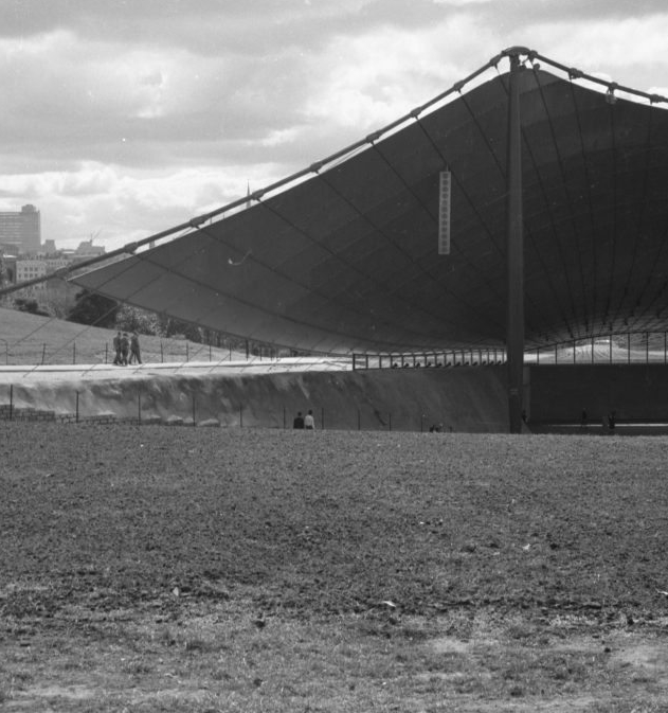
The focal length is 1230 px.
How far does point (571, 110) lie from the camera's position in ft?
105

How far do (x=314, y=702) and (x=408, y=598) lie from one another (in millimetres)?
2782

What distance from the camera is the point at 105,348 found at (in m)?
63.6

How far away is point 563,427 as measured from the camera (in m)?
63.6

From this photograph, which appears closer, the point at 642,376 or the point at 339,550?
the point at 339,550

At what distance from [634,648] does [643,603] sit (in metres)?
1.20

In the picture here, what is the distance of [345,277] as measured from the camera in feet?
118

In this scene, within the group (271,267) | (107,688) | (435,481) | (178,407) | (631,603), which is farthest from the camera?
(178,407)

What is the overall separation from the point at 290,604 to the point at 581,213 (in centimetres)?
3390

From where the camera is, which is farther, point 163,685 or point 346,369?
point 346,369

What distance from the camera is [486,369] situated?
224 ft

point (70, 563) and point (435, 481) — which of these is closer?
point (70, 563)

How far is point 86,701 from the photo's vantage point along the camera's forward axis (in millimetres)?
7908

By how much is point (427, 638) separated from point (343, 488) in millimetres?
4835

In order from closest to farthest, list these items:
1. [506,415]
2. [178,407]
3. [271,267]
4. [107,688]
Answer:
[107,688] → [271,267] → [178,407] → [506,415]

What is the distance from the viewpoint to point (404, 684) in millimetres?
8508

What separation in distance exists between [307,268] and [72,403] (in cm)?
963

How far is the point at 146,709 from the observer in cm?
778

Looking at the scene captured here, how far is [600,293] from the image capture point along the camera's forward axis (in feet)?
198

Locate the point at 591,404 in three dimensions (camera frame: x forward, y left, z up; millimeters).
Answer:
(71690, -14754, -2706)

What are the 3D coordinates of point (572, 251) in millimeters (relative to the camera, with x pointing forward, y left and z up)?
(47504, -9126, 4031)

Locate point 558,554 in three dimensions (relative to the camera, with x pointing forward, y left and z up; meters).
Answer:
(11.92, -2.13, -1.87)

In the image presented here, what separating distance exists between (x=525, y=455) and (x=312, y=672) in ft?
30.2
